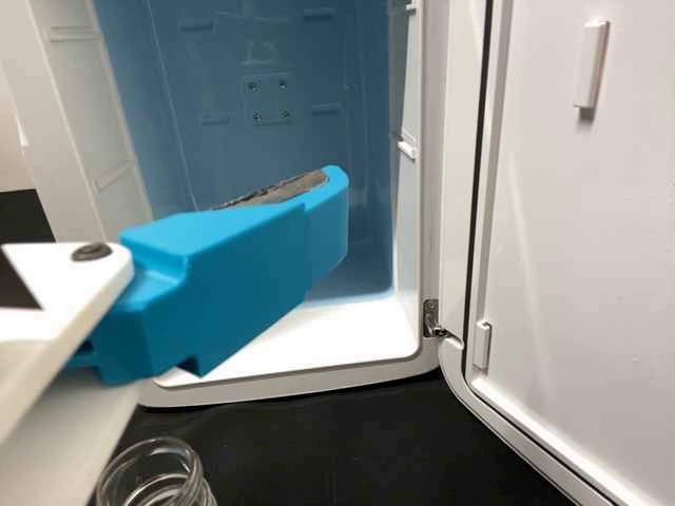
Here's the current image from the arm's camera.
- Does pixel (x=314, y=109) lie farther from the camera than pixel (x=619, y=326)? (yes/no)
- Yes.
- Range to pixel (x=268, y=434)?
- 34.9 centimetres.
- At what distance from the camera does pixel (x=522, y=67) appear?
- 22.9 centimetres.
